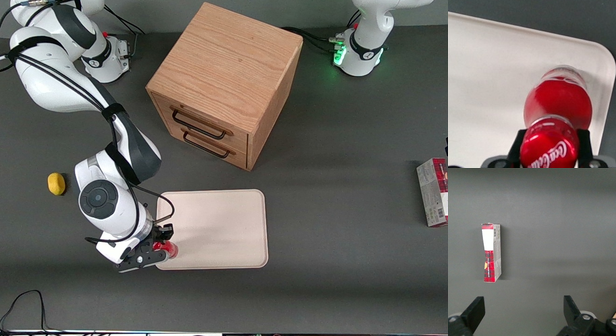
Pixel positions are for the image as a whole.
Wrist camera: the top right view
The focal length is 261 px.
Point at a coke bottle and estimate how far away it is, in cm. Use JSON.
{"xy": [557, 103], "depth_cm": 16.2}
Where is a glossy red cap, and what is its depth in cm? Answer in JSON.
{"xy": [548, 158], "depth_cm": 11.6}
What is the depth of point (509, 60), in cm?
31.9
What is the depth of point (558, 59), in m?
0.319
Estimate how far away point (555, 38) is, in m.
0.318
